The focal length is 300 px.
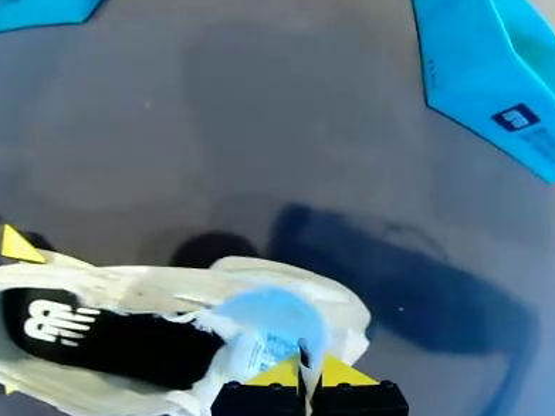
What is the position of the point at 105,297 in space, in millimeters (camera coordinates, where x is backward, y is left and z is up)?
(-162, 111, -52)

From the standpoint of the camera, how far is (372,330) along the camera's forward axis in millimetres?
250

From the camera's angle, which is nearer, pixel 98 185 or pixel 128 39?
pixel 98 185

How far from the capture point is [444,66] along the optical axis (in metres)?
0.294

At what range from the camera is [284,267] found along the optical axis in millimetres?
218

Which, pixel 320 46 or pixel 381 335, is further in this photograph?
pixel 320 46

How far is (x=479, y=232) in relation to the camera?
31.4 centimetres

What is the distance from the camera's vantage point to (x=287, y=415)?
72mm

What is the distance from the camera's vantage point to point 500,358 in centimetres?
29.7

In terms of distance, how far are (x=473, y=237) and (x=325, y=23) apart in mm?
315

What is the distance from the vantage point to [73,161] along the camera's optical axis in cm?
20.6

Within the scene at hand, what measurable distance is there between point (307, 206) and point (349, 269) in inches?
2.64

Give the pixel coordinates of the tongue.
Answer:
[264, 318]

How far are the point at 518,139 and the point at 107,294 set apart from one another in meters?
0.504

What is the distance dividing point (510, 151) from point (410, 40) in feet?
0.745

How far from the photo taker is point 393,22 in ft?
1.127

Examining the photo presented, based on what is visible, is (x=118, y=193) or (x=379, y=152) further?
(x=379, y=152)

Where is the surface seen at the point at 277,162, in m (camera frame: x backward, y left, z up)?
(-0.254, 0.000, 0.039)
